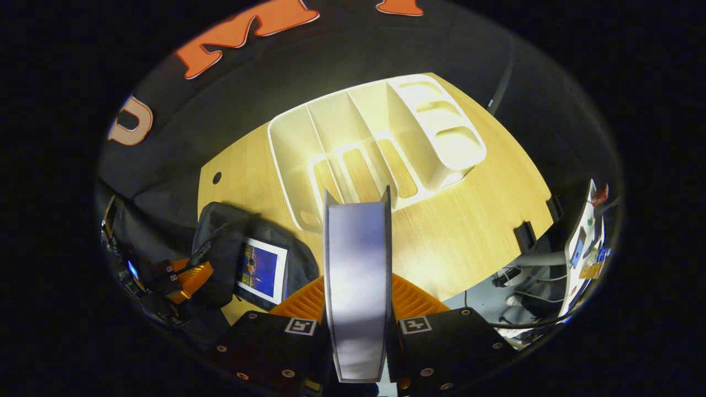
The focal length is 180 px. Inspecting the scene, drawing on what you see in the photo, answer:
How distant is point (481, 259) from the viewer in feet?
0.949

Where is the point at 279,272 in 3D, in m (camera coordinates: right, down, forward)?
(-0.162, 0.171, 0.332)

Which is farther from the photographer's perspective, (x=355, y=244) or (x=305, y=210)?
(x=305, y=210)

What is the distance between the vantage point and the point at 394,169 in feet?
1.280

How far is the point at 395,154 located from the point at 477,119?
0.317 m

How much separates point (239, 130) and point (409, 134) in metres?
0.598

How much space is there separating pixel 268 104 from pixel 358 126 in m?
0.362

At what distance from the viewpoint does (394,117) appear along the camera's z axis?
0.333 metres

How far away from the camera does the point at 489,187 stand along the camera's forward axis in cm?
32.6

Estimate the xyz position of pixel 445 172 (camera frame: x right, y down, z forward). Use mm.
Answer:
(141, -55, 245)

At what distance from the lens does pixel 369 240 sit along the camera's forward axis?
0.374ft

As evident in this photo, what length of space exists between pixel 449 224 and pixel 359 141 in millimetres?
306

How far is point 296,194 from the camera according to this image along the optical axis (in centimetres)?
31.3

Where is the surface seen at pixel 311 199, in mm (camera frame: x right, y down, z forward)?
(-99, -10, 394)

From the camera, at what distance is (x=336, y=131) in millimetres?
368

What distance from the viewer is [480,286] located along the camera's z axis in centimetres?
78.8

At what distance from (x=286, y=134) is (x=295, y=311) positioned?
0.353m

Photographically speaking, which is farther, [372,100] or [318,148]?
[318,148]

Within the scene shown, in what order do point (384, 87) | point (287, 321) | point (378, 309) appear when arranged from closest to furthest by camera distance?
point (287, 321) < point (378, 309) < point (384, 87)

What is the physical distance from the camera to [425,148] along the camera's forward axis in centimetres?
26.5

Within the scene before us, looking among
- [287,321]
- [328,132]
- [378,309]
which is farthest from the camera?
[328,132]

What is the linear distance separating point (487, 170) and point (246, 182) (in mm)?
687
